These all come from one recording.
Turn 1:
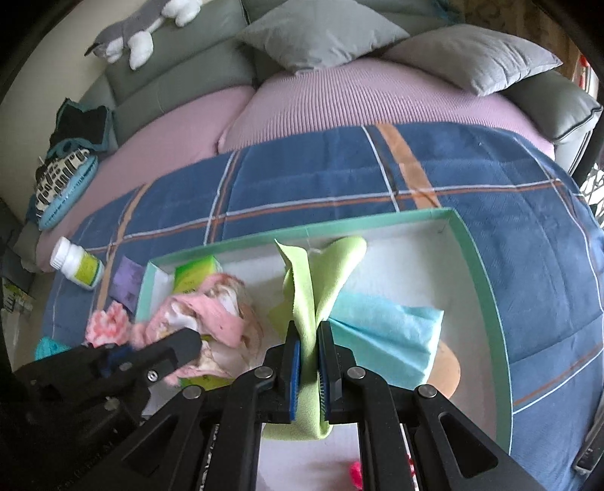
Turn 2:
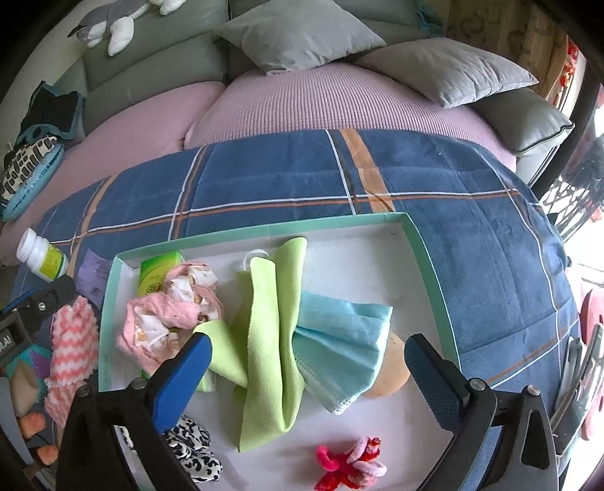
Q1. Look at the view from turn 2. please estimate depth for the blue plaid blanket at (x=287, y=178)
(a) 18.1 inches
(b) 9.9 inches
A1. b

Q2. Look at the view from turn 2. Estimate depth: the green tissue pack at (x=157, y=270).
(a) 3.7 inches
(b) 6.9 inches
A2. b

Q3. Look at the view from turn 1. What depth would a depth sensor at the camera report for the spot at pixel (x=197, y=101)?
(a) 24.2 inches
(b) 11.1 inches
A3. a

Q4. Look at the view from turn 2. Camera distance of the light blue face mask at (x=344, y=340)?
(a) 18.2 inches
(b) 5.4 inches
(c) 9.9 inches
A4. b

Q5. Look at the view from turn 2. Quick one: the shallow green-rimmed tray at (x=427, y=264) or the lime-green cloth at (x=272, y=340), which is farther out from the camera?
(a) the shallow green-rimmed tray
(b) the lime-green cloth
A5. a

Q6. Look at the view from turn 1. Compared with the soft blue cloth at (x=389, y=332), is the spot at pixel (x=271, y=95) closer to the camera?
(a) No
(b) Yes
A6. a

